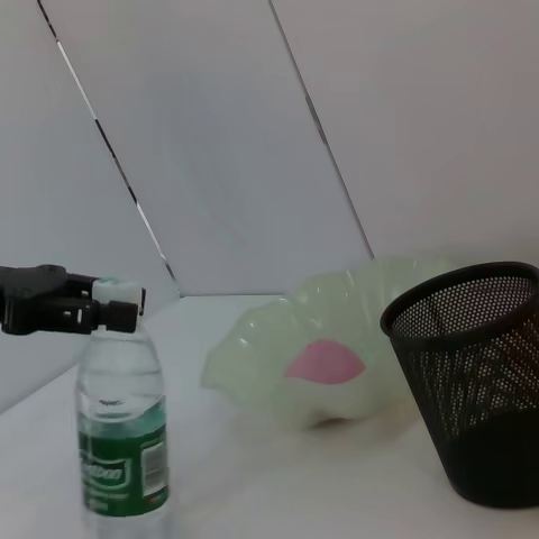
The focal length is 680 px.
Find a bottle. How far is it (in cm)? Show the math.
Location: (120, 386)
Opposite edges: (79, 431), (164, 427)
Size in pixels = sqrt((164 - 79)**2 + (431 - 427)**2) = 85 px
Physical size ~ 5.5 cm
Depth = focal length * physical size / size in pixels = 680 * 5.5 / 85 = 44.0 cm
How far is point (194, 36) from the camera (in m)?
0.72
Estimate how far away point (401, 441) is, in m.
0.45
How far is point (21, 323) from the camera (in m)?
0.40
